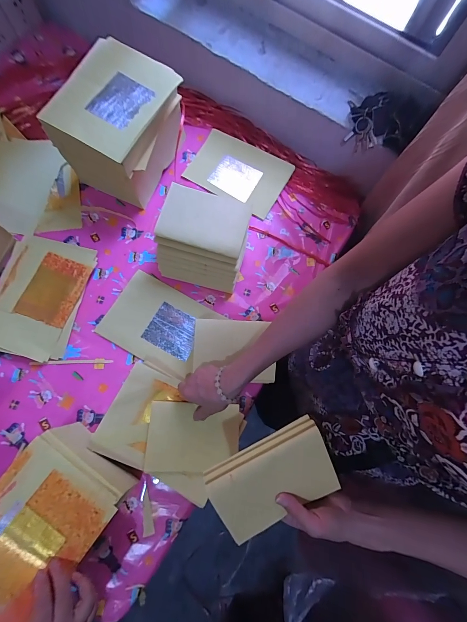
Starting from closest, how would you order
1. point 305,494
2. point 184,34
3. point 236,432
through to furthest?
point 305,494, point 236,432, point 184,34

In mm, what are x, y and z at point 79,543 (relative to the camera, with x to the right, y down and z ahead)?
(-220, 332, 402)

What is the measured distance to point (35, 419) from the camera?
53.3 centimetres

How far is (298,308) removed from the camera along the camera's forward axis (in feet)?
1.239

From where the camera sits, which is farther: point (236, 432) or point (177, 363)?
point (177, 363)

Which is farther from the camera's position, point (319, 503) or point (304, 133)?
point (304, 133)

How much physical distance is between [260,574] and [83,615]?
41.98 inches

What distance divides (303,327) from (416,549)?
29.8 cm

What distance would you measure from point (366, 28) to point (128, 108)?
479mm

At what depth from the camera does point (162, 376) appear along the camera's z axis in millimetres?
535

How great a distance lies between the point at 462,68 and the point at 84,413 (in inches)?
36.38

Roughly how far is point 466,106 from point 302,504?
623mm

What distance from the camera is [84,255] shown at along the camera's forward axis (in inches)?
24.13

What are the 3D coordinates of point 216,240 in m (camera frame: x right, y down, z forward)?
(-0.031, -0.130, 0.521)

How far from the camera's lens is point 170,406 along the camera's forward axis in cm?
52.7

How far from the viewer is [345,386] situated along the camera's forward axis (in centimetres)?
41.4

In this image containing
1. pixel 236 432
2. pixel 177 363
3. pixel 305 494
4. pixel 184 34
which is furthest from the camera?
pixel 184 34

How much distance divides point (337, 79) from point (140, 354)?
708 millimetres

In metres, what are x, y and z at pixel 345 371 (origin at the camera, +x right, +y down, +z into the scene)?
(0.167, 0.091, 0.423)

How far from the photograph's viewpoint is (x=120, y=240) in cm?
64.3

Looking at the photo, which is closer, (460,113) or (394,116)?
(460,113)

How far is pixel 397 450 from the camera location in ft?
1.133

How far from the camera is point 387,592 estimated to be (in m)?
0.543
